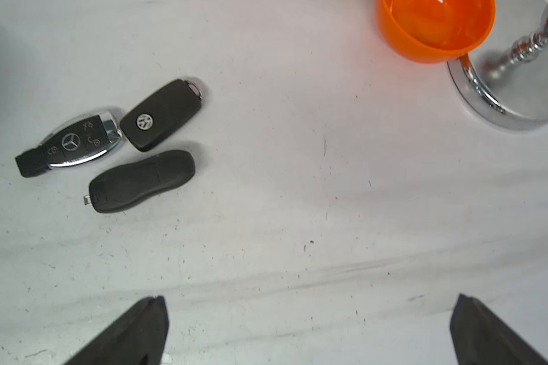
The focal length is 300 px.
<question>Which half of the photo could be discarded by mistake without losing the plain fob at (142, 179), left or right?</question>
<answer>right</answer>
<question>Where would you grab the flip key at (161, 117), its left or right side, to pull it out toward the nearest side edge of the image?</question>
<answer>left</answer>
